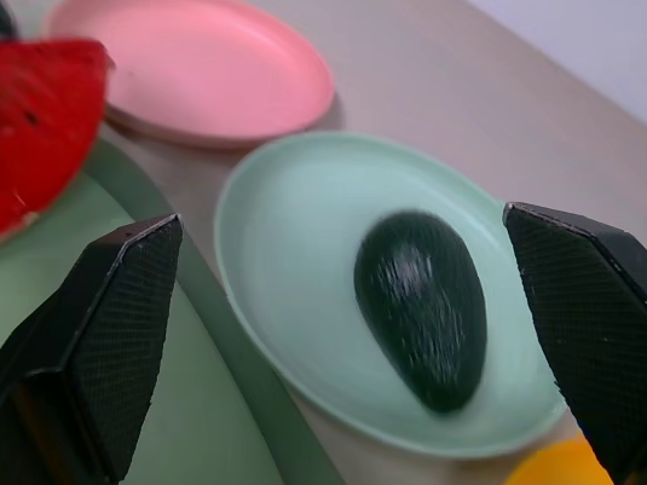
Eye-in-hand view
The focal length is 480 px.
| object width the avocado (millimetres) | 54 |
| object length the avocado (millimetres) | 90 |
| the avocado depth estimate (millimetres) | 213 |
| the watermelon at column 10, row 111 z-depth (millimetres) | 187 |
